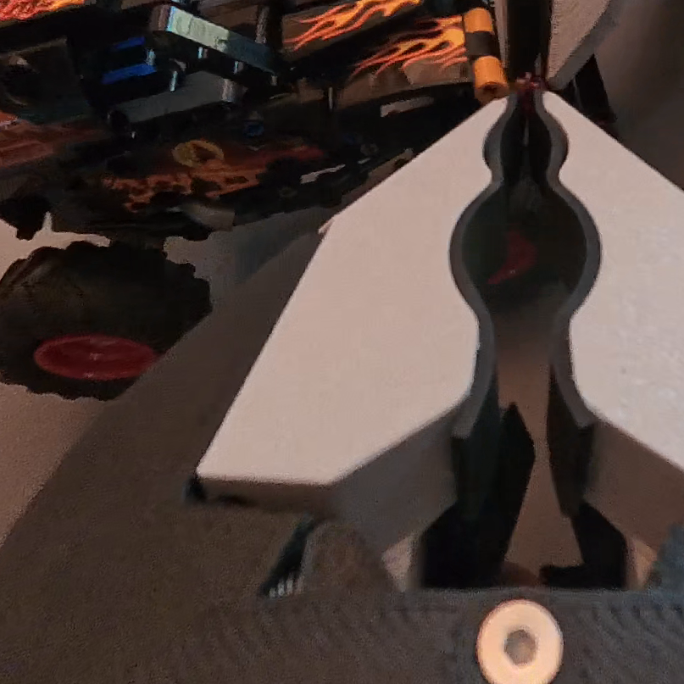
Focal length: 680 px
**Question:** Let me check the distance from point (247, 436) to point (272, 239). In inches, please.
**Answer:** Straight line: 7.1 in.

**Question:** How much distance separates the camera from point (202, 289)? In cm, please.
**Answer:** About 21.9 cm from the camera.

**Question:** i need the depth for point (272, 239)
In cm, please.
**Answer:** Estimated at 25.2 cm.

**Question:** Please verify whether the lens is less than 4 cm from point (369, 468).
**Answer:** no

